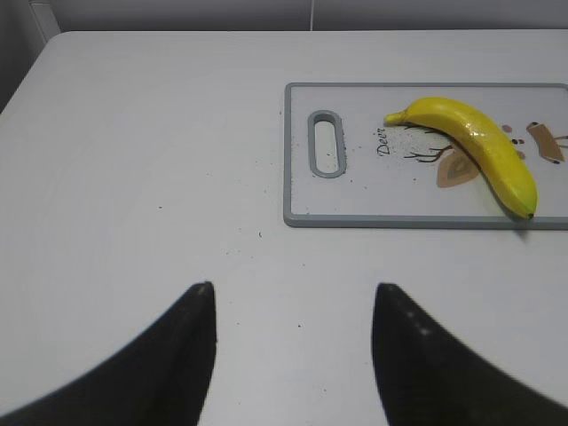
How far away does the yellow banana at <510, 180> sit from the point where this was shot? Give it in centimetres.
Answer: Roughly 41.4 centimeters
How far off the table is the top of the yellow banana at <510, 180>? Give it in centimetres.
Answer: Roughly 4.0 centimeters
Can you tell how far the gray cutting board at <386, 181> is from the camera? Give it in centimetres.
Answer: Roughly 45.4 centimeters
